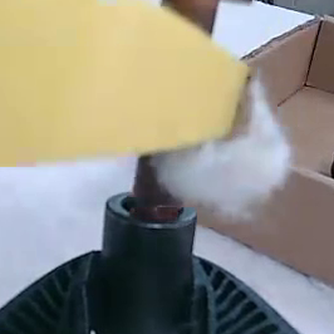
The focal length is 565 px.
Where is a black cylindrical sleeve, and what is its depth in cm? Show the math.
Pixel: (142, 250)
Edge pixels: (88, 281), (190, 292)
Size in pixels = √((190 − 88)² + (292 − 281)²) = 103 px
Actual size ≈ 2.1 cm
Depth = focal length × actual size ÷ size in pixels = 565 × 2.1 ÷ 103 = 11.5 cm
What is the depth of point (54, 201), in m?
0.235
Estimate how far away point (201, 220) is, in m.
0.220
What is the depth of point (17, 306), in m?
0.104
